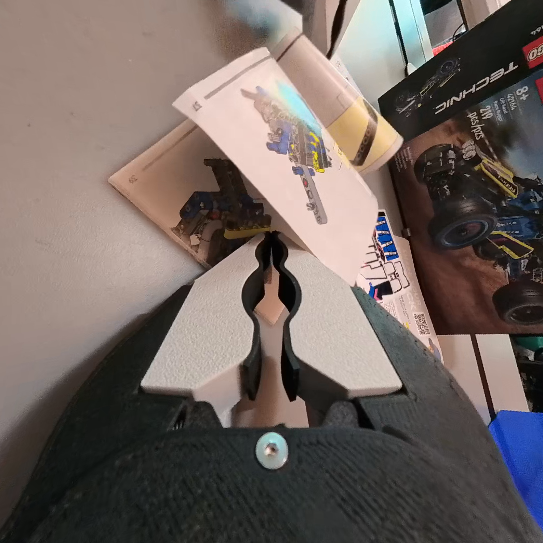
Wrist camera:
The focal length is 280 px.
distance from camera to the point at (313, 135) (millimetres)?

130mm

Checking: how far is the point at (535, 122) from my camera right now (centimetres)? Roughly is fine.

20cm

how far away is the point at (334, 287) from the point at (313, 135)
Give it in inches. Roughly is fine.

3in

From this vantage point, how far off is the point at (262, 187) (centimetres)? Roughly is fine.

11cm

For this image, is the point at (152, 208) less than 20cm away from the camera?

Yep

